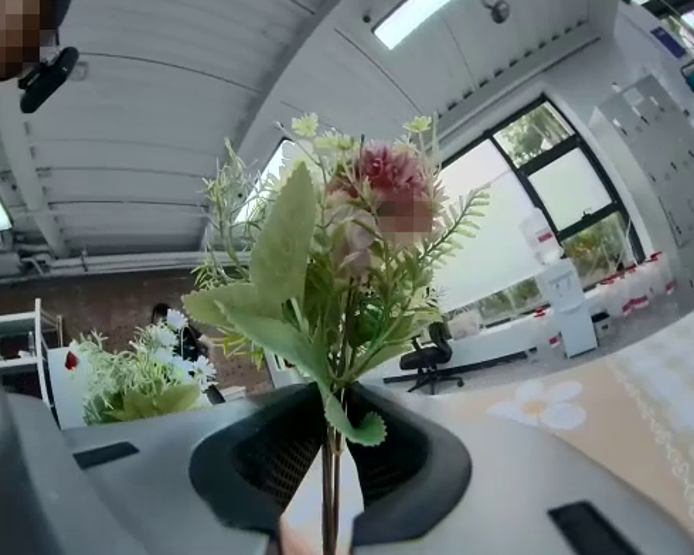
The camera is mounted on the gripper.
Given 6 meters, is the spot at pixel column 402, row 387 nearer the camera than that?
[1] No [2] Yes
2
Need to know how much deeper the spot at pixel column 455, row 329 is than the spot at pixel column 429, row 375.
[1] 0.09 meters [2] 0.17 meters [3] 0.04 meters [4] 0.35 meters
4
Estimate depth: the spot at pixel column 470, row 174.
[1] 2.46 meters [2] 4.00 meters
1
